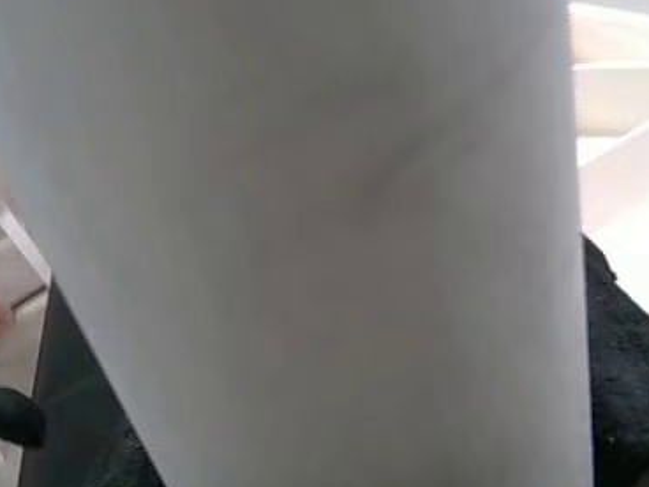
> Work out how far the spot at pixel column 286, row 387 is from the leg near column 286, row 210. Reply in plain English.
Straight-line distance, the spot at pixel column 286, row 387 to the leg near column 286, row 210: 1.6 centimeters.
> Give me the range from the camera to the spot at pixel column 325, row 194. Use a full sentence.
The depth of the spot at pixel column 325, row 194 is 5.2 centimeters.
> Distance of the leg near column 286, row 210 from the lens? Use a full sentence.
Looking through the camera, the leg near column 286, row 210 is about 5.2 centimeters away.
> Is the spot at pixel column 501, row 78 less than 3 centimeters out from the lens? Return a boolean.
False
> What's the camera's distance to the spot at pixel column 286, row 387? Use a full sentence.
The depth of the spot at pixel column 286, row 387 is 6.0 centimeters.
